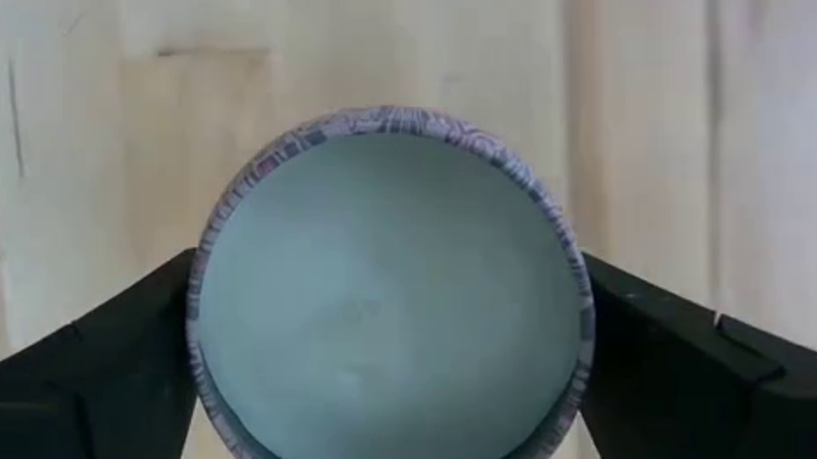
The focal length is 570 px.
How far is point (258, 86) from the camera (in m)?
0.17
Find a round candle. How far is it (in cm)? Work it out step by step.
Location: (388, 298)
Endpoints: (188, 303), (593, 303)
Apparent size = 593 - 188 = 405 px
Physical size ≈ 5.8 cm
Depth = focal length · physical size / apparent size = 570 · 5.8 / 405 = 8.2 cm
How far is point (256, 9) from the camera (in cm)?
16.8
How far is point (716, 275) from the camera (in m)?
0.18
